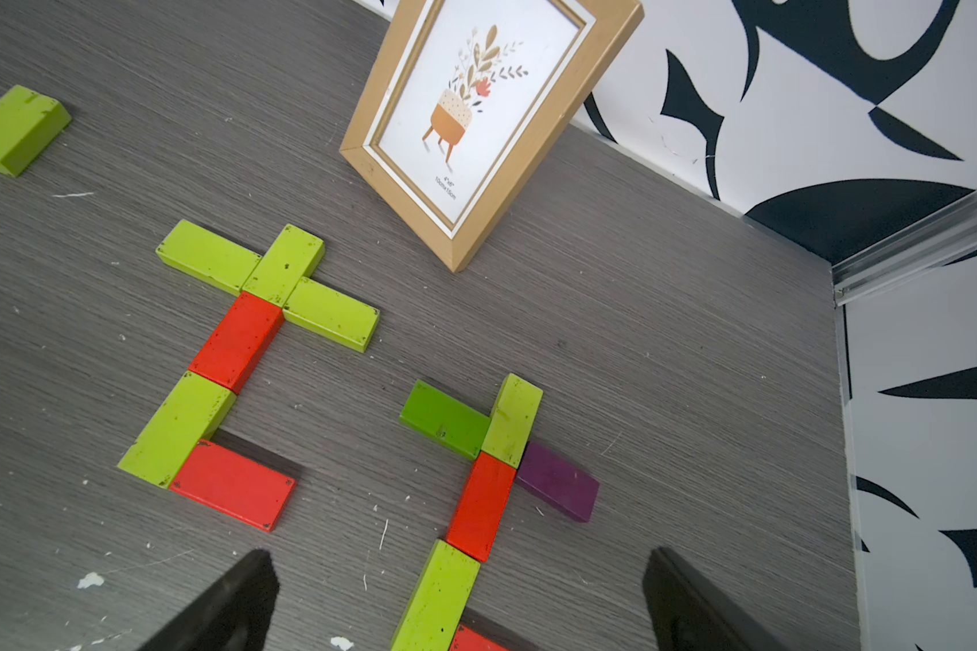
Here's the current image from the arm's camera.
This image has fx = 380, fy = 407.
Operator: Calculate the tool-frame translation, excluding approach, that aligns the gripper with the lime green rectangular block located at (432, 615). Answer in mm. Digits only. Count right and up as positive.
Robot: (-22, -142)
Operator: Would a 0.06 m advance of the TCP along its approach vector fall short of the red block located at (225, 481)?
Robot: yes
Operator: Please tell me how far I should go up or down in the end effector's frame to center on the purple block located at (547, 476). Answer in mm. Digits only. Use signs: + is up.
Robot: -108
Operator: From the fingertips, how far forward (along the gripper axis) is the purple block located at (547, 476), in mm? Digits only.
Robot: 141
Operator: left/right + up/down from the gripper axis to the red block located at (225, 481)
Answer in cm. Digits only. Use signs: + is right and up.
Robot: (-14.2, -7.7)
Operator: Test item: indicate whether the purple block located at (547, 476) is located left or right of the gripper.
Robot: right
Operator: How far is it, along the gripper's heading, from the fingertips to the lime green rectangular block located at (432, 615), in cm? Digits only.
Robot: 7.3
